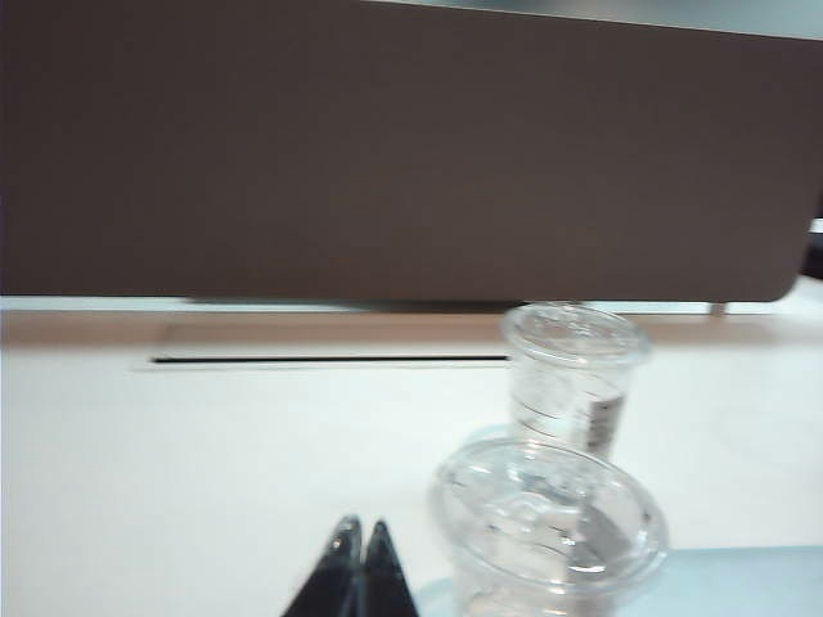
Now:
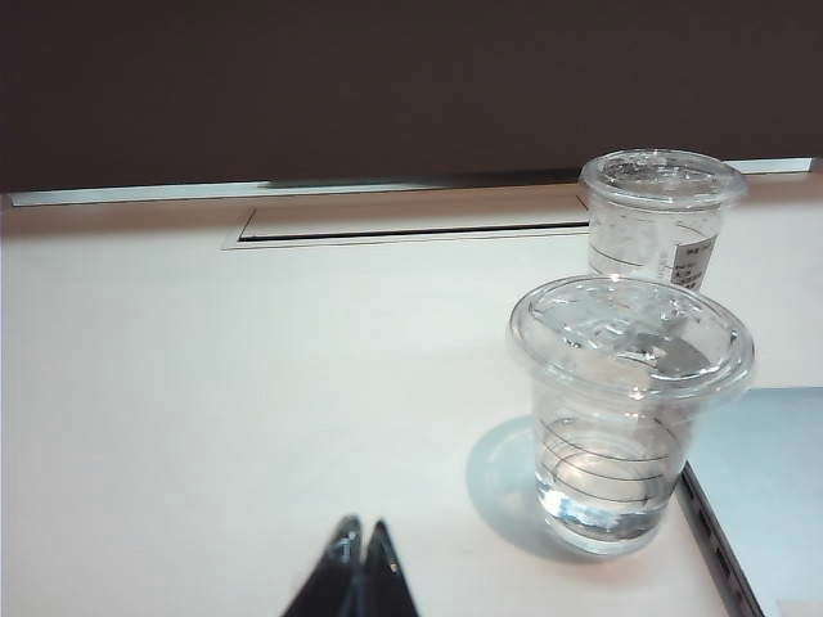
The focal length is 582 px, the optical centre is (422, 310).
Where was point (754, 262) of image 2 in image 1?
[659, 405]
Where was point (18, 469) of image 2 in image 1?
out of view
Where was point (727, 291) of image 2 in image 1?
[636, 434]
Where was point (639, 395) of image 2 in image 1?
[557, 589]
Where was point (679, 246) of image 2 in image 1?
[593, 401]
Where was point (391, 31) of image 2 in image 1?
[324, 167]
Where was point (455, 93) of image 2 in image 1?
[383, 226]
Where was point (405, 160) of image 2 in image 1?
[331, 284]
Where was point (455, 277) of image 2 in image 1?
[376, 410]
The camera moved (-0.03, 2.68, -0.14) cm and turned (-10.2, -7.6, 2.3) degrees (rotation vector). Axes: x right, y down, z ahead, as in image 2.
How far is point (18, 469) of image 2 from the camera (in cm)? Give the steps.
In image 1: out of view, so can't triangulate
Depth ≈ 34.3 cm
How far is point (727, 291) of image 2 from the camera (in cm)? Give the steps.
In image 1: (636, 434)
Lens distortion: small
Corrected for the turn = (636, 434) rotated by (10.2, 7.6, -2.3) degrees = (726, 322)
Shift in y = 322 − 291 = 31 px
Pixels from centre = 322 − 310 = 12 px
Depth = (focal length × move down − pixels from centre × move ahead) ÷ shift = (582 × 2.68 − 12 × (-0.14)) ÷ 31 = (1559.76 − (-1.68)) ÷ 31 = 1561.44 ÷ 31 = 50.4 cm
